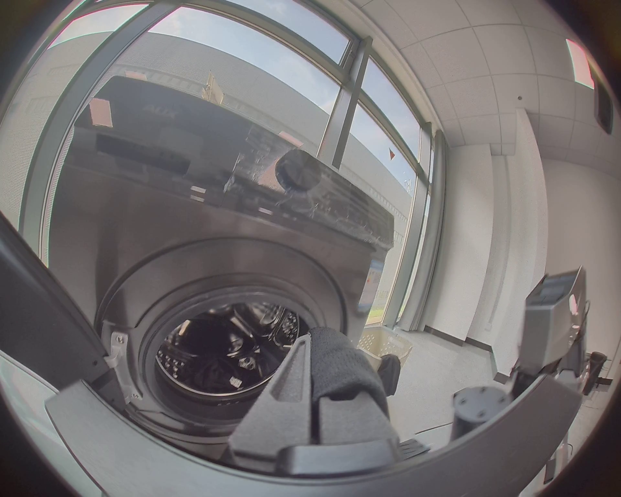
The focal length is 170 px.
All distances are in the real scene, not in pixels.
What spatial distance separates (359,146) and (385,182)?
0.47 meters

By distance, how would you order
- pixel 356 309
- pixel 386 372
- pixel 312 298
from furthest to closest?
pixel 386 372 > pixel 356 309 > pixel 312 298

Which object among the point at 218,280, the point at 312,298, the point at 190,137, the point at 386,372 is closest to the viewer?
the point at 190,137

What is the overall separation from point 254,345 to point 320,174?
1.999 feet

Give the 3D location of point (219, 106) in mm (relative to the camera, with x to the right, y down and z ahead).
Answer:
(-110, -170, 148)

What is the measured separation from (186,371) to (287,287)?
0.41m

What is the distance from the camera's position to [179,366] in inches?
13.30

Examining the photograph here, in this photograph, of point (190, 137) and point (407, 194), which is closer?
point (190, 137)

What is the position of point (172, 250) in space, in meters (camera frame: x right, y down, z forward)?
(-0.150, 0.003, 0.149)

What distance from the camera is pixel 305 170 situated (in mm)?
209

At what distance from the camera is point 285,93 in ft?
2.71

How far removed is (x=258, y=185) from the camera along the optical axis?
0.602 ft

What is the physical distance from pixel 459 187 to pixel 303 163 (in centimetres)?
270.0

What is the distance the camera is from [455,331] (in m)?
1.58

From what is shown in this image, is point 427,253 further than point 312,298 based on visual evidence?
Yes

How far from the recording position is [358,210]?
299mm

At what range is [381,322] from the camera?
183.0 centimetres

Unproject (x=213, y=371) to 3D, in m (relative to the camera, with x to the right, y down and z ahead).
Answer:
(-0.250, 0.318, 0.334)

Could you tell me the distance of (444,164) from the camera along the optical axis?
1.86m

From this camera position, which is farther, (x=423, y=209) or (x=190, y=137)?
(x=423, y=209)

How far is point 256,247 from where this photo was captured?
0.21 m

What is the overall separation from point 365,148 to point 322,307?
1.40 meters

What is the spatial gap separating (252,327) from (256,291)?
41.6 centimetres
